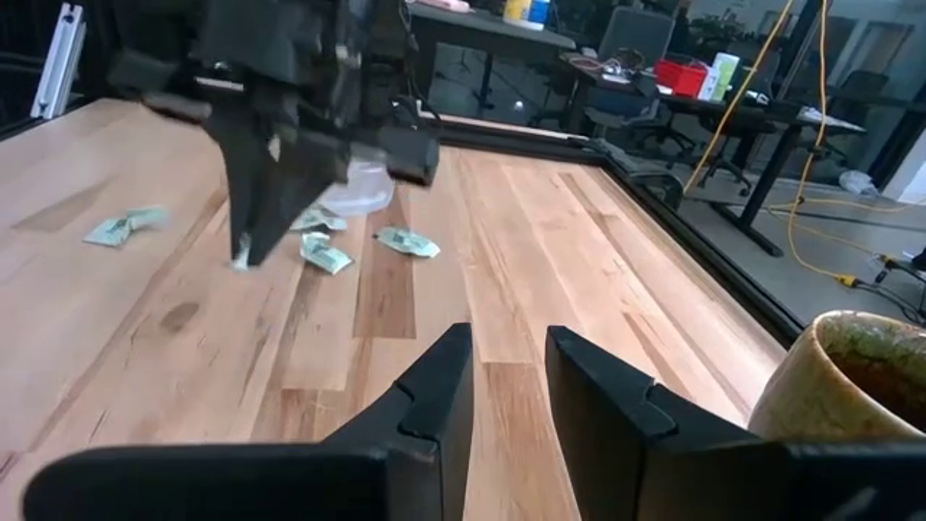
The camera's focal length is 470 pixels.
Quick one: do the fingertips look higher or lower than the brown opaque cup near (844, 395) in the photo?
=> Higher.
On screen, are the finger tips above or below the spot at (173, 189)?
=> Below.
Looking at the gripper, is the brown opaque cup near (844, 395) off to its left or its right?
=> Right.
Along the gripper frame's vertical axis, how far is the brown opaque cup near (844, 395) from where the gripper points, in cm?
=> Down: 5.5 centimetres.
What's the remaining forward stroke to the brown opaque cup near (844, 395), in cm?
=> 5.3 centimetres.
